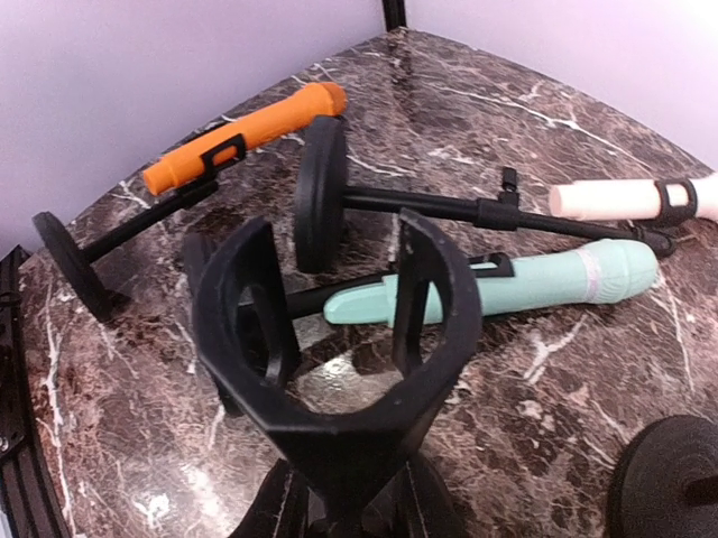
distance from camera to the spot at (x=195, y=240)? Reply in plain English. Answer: The depth of the spot at (x=195, y=240) is 19.3 cm.
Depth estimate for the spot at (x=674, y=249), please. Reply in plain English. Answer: From where the picture was taken, the spot at (x=674, y=249) is about 23.6 cm away.
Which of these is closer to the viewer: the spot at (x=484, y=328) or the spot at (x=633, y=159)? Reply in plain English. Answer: Depth-wise, of the spot at (x=484, y=328) and the spot at (x=633, y=159), the nearer is the spot at (x=484, y=328).
